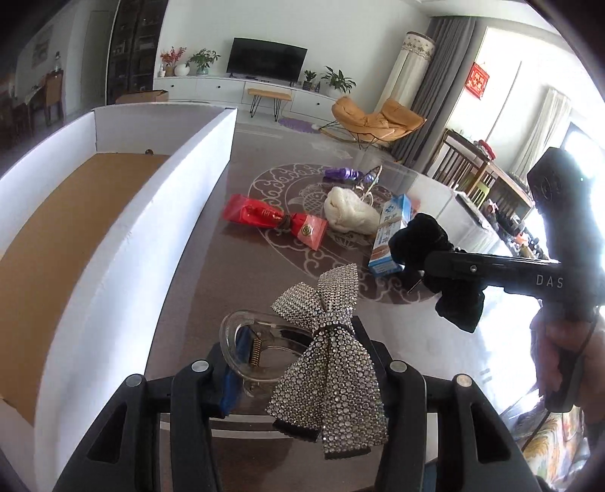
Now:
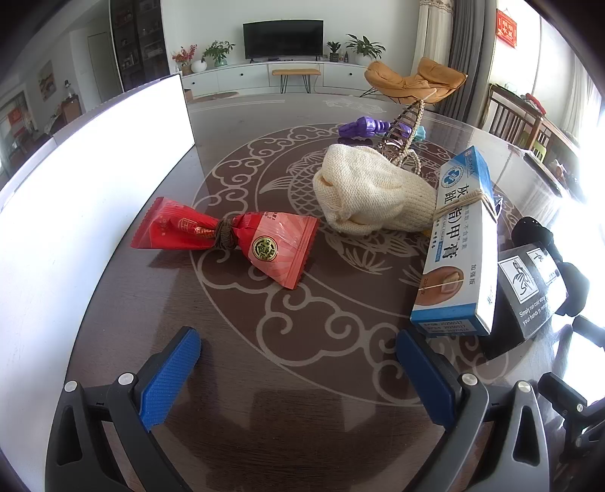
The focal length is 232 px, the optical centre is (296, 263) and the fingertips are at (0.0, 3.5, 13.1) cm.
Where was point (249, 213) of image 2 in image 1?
[299, 213]
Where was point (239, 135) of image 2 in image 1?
[260, 161]
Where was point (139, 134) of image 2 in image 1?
[219, 147]
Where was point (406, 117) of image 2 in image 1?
[373, 171]
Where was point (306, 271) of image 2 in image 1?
[321, 244]
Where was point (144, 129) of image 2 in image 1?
[221, 144]
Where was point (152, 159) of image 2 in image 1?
[218, 165]
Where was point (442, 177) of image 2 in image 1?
[384, 208]
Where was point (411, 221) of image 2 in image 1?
[366, 229]
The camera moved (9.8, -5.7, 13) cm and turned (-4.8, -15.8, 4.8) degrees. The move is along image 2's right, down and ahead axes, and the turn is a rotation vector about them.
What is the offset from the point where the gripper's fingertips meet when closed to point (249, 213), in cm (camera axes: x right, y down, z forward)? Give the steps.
Match in image 1: (299, 213)
Lens distortion: small
With the camera's turn undone = (299, 213) rotated by (4.8, 15.8, -4.8) degrees = (360, 187)
Disparity in x = 360 - 249 = 111 px
Pixels from centre = 360 - 296 = 64 px
Depth = (focal length * move right - pixels from centre * move ahead) / disparity = (232 * 9.8 - 64 * 13) / 111 = (2273.6 - 832) / 111 = 1441.6 / 111 = 13.0 cm
Right of the camera = (x - centre x) * depth / focal length = (249 - 296) * 13.0 / 232 = -2.6 cm
Down from the camera = (y - centre y) * depth / focal length = (213 - 263) * 13.0 / 232 = -2.8 cm
From the fingertips = (right, down, depth) - fingertips = (-2.6, -2.8, 13.0) - (0.0, 3.5, 13.1) = (-2.6, -6.3, -0.1) cm
Would closing now pinch that exact spot? no
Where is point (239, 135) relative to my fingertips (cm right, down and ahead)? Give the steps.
Match in image 1: (260, 161)
Lens distortion: significant, but it mostly cancels in the depth
With the camera's turn undone = (260, 161) rotated by (4.8, 15.8, -4.8) degrees = (315, 139)
Disparity in x = 315 - 239 = 76 px
Pixels from centre = 315 - 296 = 19 px
Depth = (focal length * move right - pixels from centre * move ahead) / disparity = (232 * 9.8 - 19 * 13) / 76 = (2273.6 - 247) / 76 = 2026.6 / 76 = 26.7 cm
Right of the camera: about -7.5 cm
Down from the camera: about -16.9 cm
From the fingertips = (right, down, depth) - fingertips = (-7.5, -16.9, 26.7) - (0.0, 3.5, 13.1) = (-7.5, -20.4, 13.6) cm
Would closing now pinch that exact spot? no
